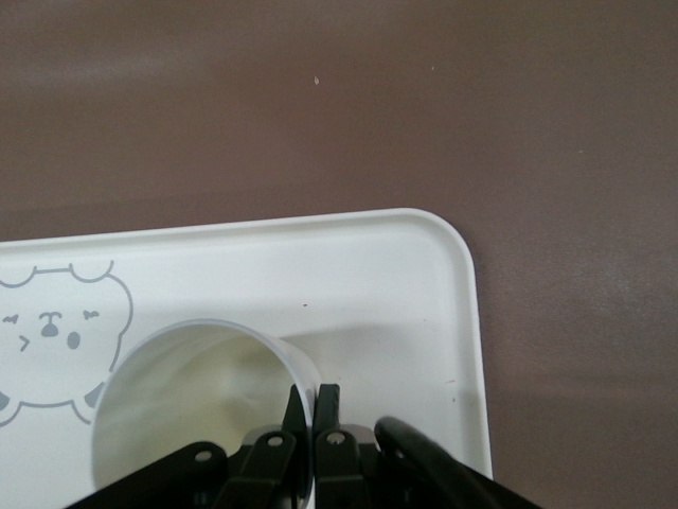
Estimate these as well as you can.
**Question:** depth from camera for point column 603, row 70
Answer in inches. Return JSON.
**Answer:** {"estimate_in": 8.3}

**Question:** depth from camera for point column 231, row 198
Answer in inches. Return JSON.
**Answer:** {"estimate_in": 9.1}

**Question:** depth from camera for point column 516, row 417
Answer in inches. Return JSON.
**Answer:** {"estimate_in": 7.7}

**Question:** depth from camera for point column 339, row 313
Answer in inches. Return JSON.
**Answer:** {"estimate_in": 8.3}

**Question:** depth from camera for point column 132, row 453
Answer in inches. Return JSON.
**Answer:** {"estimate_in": 6.4}

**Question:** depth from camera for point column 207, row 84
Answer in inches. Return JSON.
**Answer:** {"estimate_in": 9.6}

